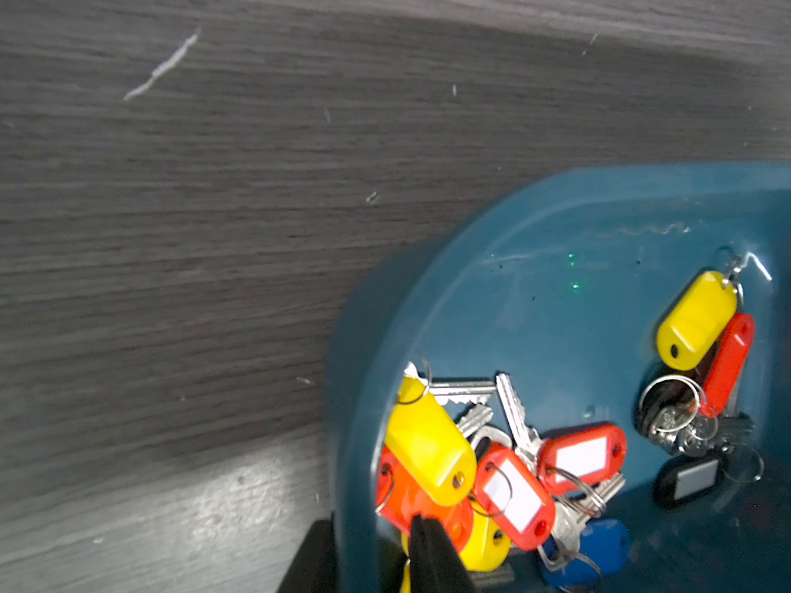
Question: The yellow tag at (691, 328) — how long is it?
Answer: 3.9 cm

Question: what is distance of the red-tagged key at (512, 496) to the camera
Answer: 13.1 cm

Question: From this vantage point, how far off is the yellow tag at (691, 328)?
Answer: 15.6 cm

